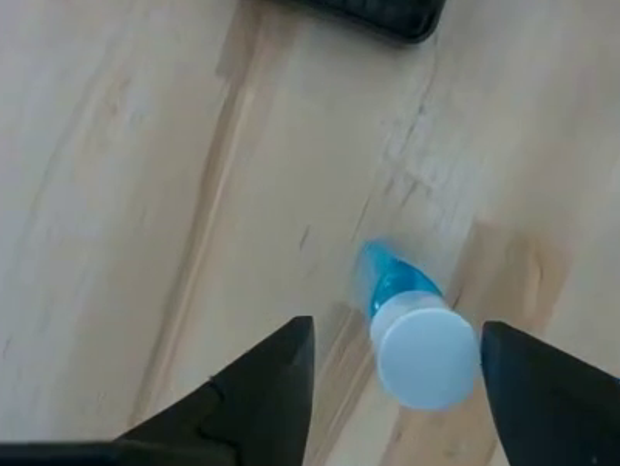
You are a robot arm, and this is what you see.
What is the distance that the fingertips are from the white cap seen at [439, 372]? roughly 0.011 m
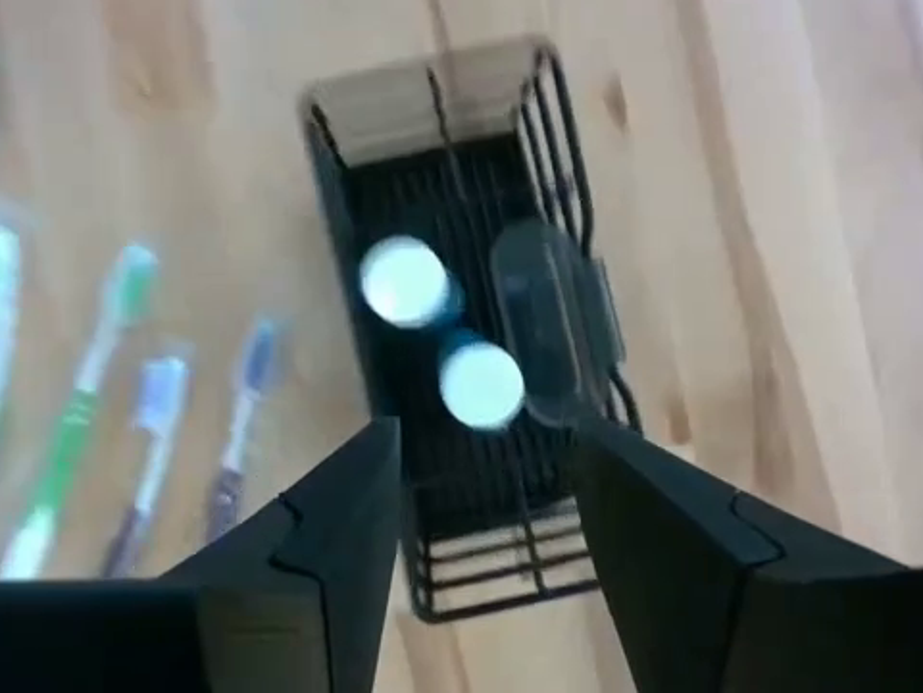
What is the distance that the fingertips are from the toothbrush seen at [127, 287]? roughly 0.216 m
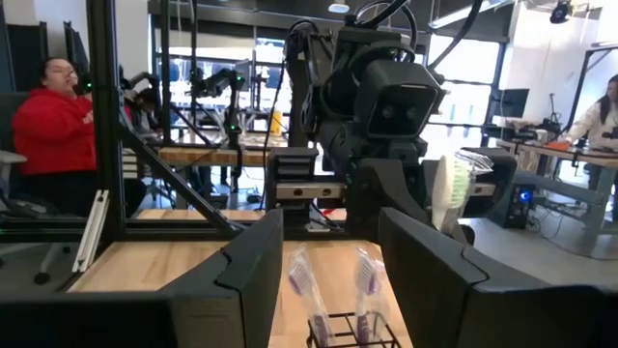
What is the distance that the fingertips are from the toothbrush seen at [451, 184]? roughly 0.082 m
